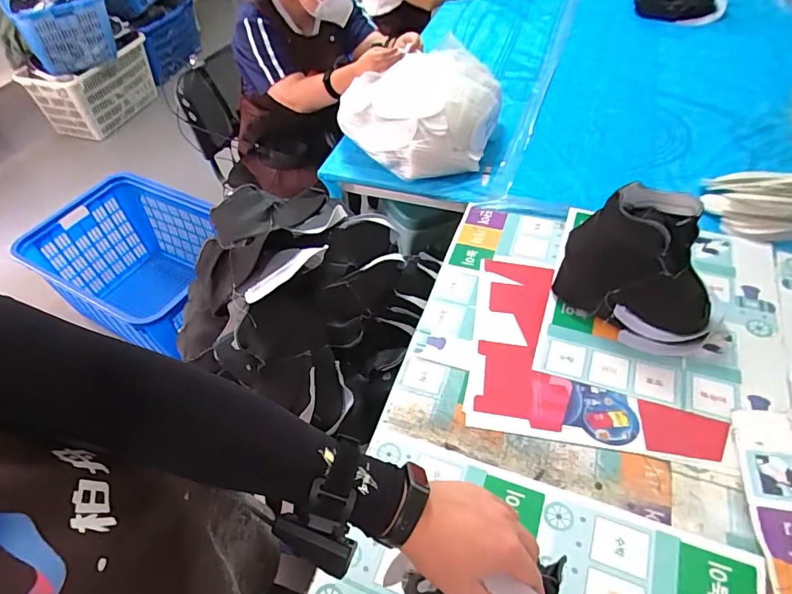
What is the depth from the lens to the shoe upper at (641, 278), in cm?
82.8
